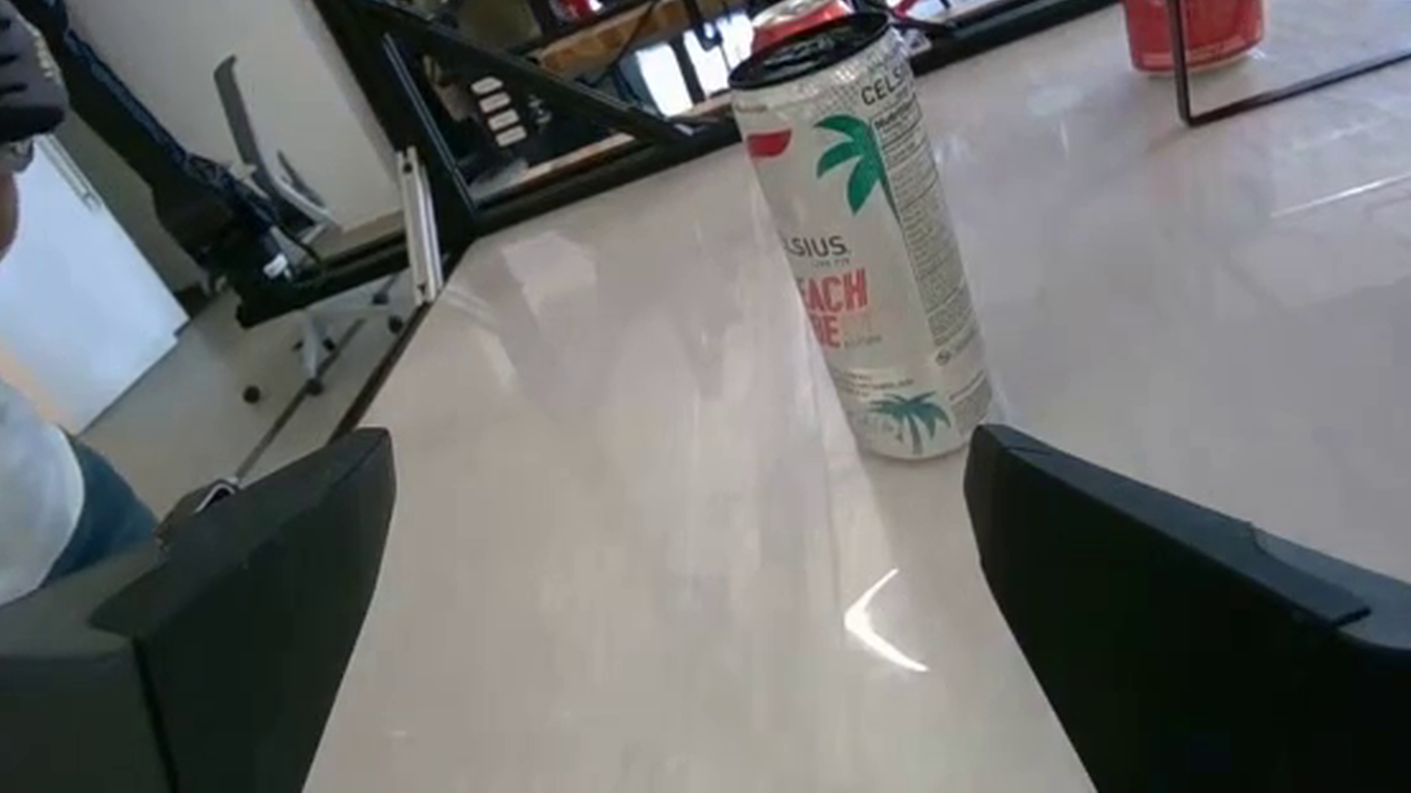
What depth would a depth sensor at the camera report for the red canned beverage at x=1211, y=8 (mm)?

481 mm

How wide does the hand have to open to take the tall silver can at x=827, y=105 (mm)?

54 mm

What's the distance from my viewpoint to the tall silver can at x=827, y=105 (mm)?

251 mm

